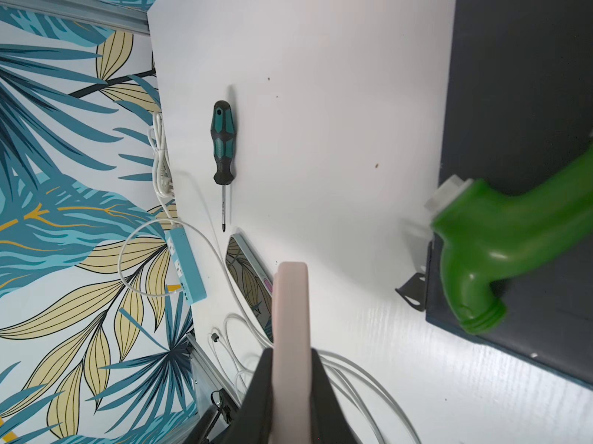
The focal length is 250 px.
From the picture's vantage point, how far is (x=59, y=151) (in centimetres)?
46.7

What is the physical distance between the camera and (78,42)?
458mm

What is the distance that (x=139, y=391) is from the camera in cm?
66.4

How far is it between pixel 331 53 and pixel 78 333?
711 mm

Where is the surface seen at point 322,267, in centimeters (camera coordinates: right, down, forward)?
(2.7, 4.3, 26.1)

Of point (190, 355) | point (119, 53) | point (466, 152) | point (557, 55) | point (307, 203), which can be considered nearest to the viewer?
point (557, 55)

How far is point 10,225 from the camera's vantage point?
1.436ft

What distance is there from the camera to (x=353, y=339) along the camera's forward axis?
0.835ft

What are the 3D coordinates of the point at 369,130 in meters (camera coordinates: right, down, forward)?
(0.056, -0.067, 0.196)

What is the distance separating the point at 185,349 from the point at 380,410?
667mm

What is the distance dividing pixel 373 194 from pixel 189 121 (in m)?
0.356

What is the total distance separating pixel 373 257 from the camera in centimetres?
21.6

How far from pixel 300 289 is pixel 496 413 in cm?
18.9

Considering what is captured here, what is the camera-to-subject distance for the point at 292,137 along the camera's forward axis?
0.254m

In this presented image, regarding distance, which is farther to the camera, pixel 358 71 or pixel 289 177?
pixel 289 177

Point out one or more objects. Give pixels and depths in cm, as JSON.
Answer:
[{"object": "green-handled screwdriver", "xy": [223, 141], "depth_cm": 31.4}]

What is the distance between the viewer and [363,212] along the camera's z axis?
0.214 metres

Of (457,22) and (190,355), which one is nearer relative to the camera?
(457,22)
